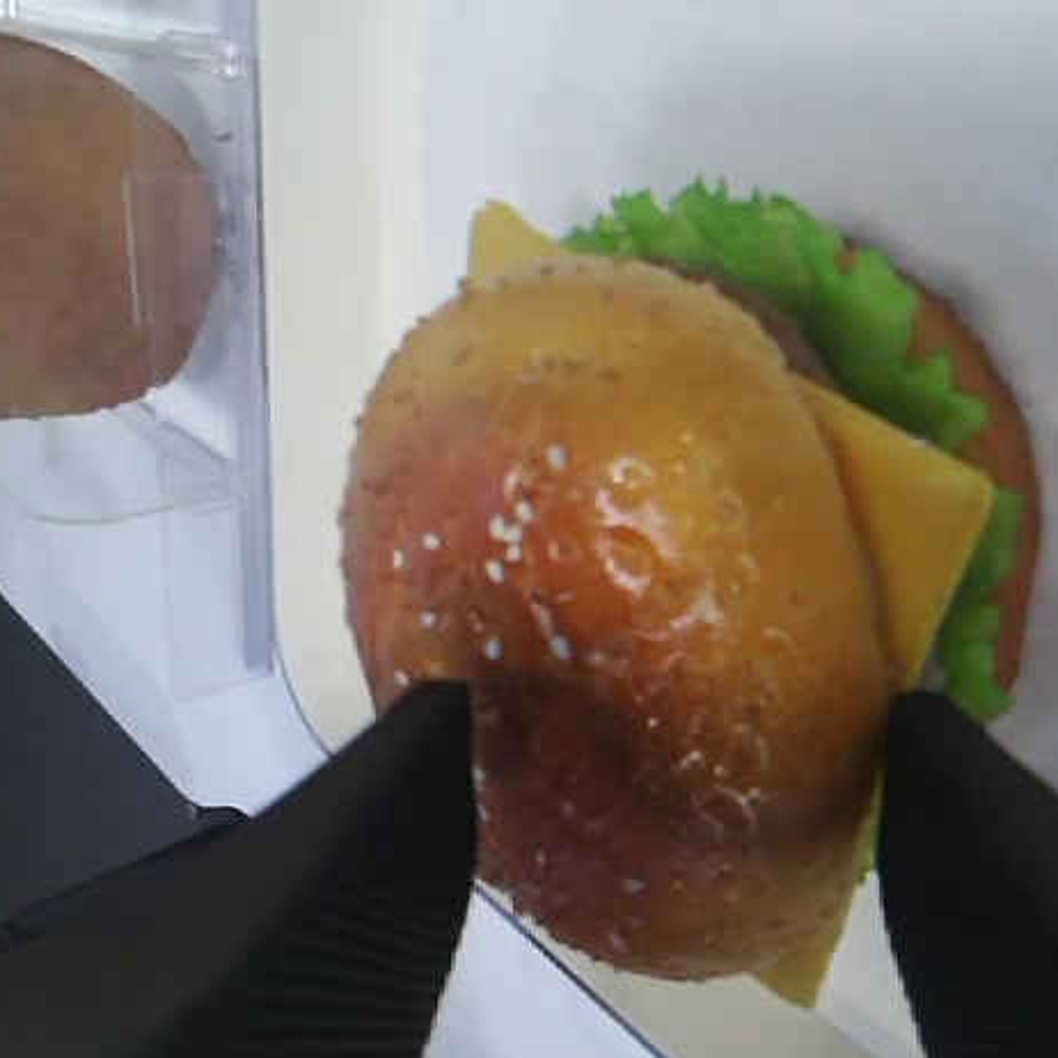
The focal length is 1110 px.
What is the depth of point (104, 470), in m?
0.419
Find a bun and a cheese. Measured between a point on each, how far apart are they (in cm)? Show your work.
Bun: pixel (598, 525), depth ≈ 11.0 cm
Cheese: pixel (919, 502), depth ≈ 12.0 cm
Gap across the image ≈ 3.4 cm
Depth gap = 12.0 − 11.0 = 1.0 cm
Straight-line distance = √(gap across the image² + depth gap²) = √(3.4² + 1.0²) = 3.5 cm
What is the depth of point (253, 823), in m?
0.086
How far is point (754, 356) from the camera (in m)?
0.120
